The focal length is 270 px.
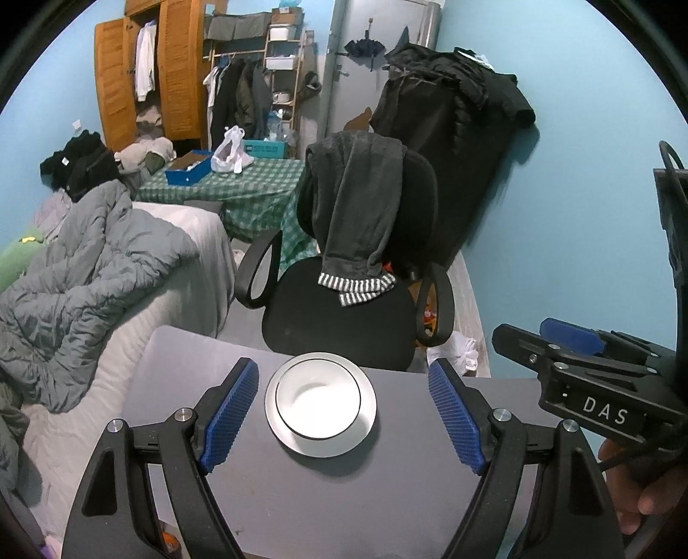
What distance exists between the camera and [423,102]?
26.42 inches

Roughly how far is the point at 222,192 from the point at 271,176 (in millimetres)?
308

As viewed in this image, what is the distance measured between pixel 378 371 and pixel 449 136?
79.5 cm

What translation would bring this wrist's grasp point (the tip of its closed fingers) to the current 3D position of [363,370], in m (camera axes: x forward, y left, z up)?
(0.331, -0.038, -0.110)

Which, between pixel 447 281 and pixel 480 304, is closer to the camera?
pixel 447 281

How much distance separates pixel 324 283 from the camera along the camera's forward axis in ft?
2.759

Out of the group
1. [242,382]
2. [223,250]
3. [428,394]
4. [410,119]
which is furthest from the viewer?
[223,250]

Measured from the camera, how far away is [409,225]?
2.526 ft

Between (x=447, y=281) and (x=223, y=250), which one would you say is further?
(x=223, y=250)

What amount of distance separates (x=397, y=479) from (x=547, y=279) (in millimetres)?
627

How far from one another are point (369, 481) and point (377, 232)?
0.682 metres

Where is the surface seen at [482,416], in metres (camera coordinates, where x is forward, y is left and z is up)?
(0.076, -0.049, -0.045)

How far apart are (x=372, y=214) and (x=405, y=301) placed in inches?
11.77

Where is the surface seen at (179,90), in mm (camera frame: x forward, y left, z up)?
(1279, 1237, 1522)

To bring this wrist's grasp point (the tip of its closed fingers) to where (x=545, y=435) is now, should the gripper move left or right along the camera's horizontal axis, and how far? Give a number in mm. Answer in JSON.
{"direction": "right", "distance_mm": 72}

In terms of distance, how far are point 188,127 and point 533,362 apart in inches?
93.34

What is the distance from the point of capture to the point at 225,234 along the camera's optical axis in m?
1.157

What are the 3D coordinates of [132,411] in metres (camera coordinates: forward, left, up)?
(0.325, 0.380, -0.219)

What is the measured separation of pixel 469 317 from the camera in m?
0.992

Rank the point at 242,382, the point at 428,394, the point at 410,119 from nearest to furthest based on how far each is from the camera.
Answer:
the point at 242,382
the point at 428,394
the point at 410,119

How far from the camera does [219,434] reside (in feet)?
0.249

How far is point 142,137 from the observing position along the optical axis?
1493 mm

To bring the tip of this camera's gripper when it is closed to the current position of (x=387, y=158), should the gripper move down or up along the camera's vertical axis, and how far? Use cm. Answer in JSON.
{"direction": "up", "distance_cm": 40.8}

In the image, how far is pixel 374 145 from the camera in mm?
667

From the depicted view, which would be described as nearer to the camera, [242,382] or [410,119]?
[242,382]

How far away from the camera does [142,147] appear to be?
50.68 inches

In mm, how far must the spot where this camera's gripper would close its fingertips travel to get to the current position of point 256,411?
337
